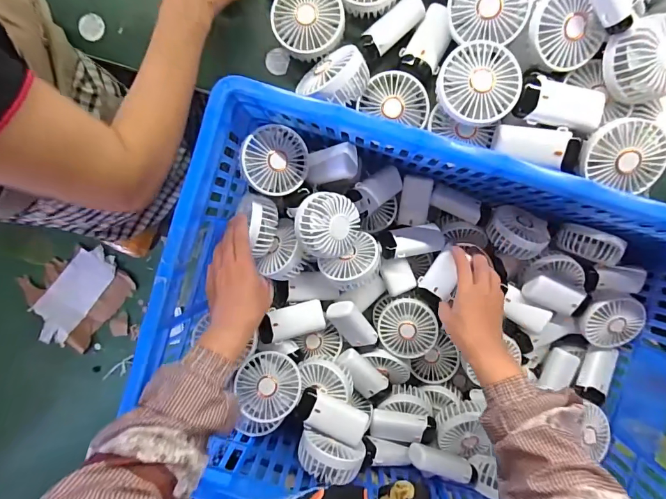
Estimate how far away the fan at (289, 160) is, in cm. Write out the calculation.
Opposite edges: (239, 160), (357, 160)
True span ≈ 15.2 cm
Span in pixels = 357 - 239 = 118 px
Focal length ≈ 380 px
Distance from the camera = focal length · true span / span in pixels = 380 · 15.2 / 118 = 48.9 cm
